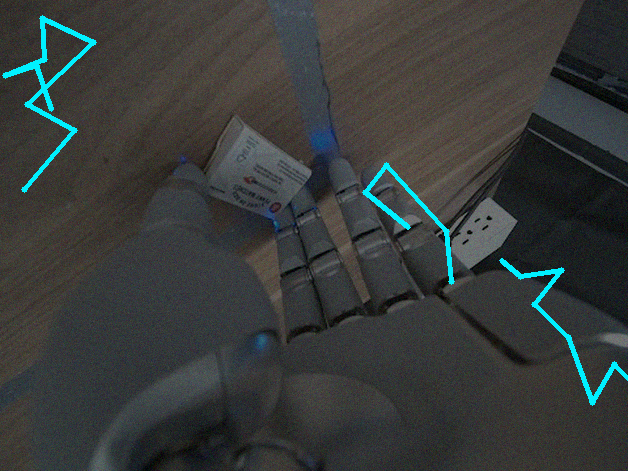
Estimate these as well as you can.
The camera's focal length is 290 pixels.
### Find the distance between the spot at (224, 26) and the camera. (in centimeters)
8.9

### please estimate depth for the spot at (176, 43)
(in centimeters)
8.6

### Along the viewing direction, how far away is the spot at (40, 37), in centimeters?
7.1

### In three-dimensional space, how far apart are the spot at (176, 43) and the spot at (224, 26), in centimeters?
1.5

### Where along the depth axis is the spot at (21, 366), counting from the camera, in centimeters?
12.8

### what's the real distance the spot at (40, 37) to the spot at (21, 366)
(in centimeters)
13.1

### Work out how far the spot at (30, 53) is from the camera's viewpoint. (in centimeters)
7.2

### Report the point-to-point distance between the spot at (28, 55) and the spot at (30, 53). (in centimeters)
0.1

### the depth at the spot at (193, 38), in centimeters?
8.7

